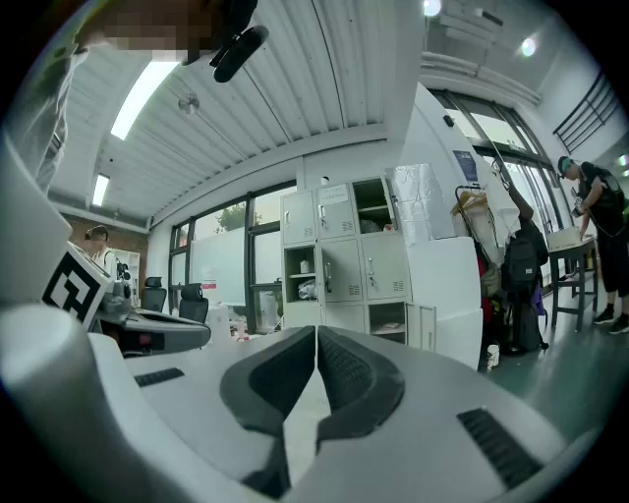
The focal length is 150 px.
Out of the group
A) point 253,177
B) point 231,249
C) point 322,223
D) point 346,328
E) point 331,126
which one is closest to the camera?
point 346,328

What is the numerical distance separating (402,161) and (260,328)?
2.89m

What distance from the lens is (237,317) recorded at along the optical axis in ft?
6.74

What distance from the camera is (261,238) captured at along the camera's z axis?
2.13 meters

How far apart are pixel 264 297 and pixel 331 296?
1.37 metres

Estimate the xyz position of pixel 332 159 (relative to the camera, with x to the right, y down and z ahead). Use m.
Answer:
(0.219, -1.192, 1.703)

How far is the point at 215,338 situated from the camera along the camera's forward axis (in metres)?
1.40

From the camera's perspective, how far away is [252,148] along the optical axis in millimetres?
1772

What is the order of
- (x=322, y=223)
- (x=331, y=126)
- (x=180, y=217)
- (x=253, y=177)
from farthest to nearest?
(x=180, y=217) → (x=253, y=177) → (x=331, y=126) → (x=322, y=223)

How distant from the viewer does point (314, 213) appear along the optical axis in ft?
3.70

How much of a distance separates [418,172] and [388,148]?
797 millimetres

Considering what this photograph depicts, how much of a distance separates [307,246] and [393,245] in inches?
24.22

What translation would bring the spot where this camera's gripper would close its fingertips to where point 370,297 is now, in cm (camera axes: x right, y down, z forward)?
(36.7, 23.8, 82.0)

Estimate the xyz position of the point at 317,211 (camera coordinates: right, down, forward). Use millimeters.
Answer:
(19, -321, 1125)

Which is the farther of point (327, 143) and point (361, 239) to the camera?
point (327, 143)

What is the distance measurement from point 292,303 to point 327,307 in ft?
0.89

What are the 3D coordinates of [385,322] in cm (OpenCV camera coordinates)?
(55.9, 55.4, 105.6)

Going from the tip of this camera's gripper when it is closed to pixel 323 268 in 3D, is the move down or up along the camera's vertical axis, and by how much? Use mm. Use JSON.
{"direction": "down", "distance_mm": 57}

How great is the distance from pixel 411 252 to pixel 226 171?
2780 mm

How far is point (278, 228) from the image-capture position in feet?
6.65

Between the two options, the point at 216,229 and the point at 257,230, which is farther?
the point at 216,229

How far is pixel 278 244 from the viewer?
79.99 inches

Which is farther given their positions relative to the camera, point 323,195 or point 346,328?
point 323,195

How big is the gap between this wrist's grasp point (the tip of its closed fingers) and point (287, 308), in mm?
1052

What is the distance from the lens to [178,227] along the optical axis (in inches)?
117.51

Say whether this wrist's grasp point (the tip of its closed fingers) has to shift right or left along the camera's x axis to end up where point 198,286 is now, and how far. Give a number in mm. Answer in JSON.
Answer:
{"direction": "left", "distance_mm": 1099}

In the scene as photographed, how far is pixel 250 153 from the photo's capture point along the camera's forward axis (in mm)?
1853
